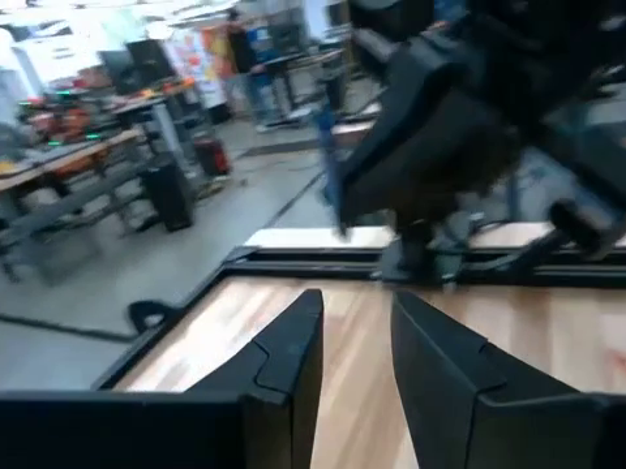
<question>Which of the two, the point at column 42, row 84 or the point at column 162, row 180, is further from the camera?
A. the point at column 42, row 84
B. the point at column 162, row 180</question>
<answer>A</answer>
<question>Which of the two, the point at column 155, row 189 or the point at column 239, row 85, is further from the camera?
A. the point at column 239, row 85
B. the point at column 155, row 189</question>
<answer>A</answer>
<question>Which of the two, the point at column 34, row 78 or the point at column 102, row 335, is further from the camera?
A. the point at column 34, row 78
B. the point at column 102, row 335</question>
<answer>A</answer>
<question>Determine whether the point at column 13, row 331 is positioned at a distance of less than 210 centimeters from the camera.
A. No
B. Yes</question>
<answer>A</answer>
<question>Any idea how far the point at column 102, row 335 is from the point at column 162, row 180?
A. 162 centimeters
B. 56 centimeters
C. 96 centimeters</question>
<answer>A</answer>
<question>what is distance between the point at column 34, row 78 and the point at column 155, row 189
A. 191 centimeters
B. 110 centimeters</question>
<answer>A</answer>
